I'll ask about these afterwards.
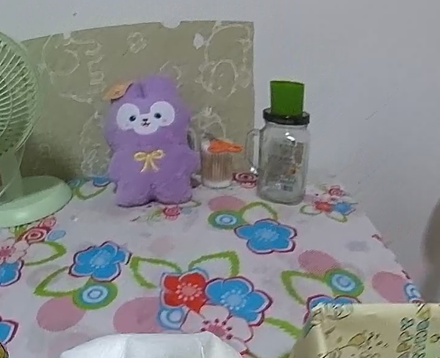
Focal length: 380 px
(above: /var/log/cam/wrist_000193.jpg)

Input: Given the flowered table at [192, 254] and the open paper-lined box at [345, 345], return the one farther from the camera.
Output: The flowered table
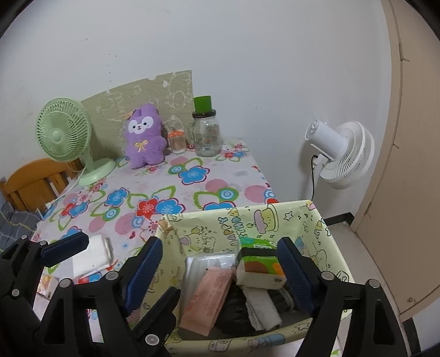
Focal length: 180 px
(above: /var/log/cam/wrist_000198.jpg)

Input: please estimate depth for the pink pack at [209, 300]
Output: Roughly 167 mm
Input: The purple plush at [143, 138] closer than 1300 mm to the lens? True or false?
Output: True
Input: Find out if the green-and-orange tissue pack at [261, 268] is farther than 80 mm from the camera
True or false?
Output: True
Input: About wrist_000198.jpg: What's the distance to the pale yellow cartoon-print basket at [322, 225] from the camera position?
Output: Roughly 176 mm
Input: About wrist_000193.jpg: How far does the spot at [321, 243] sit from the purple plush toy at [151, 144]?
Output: Roughly 285 mm
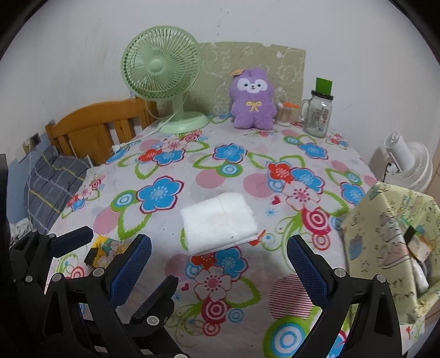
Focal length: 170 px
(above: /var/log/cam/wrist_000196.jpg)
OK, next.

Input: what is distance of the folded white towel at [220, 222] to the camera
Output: Roughly 203 mm
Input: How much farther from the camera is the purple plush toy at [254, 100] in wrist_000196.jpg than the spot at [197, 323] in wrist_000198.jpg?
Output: 288 mm
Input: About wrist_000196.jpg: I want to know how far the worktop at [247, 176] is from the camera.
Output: Roughly 304 mm
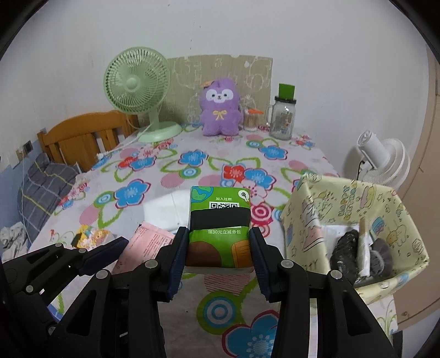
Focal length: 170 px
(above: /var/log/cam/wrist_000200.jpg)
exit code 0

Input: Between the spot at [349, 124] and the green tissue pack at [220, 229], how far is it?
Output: Roughly 808 mm
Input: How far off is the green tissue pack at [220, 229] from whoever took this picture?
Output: Roughly 117 mm
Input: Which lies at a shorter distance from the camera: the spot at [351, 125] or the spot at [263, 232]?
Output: The spot at [263, 232]
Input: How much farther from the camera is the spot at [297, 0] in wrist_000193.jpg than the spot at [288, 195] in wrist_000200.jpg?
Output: 311 mm
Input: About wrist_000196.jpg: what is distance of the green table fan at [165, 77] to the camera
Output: Roughly 335 mm
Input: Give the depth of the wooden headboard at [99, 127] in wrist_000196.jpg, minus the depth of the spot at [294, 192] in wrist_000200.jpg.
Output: 441 mm
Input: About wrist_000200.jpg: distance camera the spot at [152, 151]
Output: Roughly 469 mm
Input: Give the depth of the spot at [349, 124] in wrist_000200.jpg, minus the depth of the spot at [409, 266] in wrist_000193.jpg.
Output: -286 mm
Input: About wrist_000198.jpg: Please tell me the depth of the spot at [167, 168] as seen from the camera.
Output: Roughly 520 mm
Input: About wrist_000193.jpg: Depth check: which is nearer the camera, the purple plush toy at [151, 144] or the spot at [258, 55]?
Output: The purple plush toy at [151, 144]
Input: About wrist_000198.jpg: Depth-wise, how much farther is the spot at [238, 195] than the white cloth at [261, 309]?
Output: Roughly 248 mm
